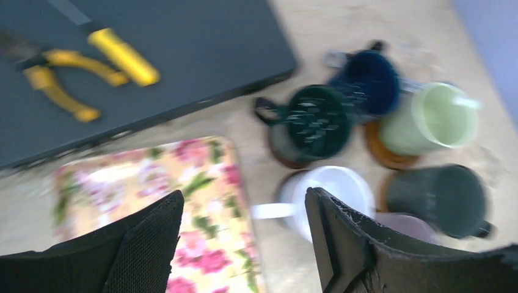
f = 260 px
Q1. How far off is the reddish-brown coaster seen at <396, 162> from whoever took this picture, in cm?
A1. 40.2

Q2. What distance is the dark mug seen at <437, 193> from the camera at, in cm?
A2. 32.2

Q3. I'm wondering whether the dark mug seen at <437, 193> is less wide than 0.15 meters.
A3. yep

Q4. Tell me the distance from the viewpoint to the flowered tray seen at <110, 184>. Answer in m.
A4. 0.322

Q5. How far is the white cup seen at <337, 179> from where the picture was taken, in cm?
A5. 30.4

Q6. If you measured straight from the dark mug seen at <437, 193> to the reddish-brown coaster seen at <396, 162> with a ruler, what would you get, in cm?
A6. 8.8

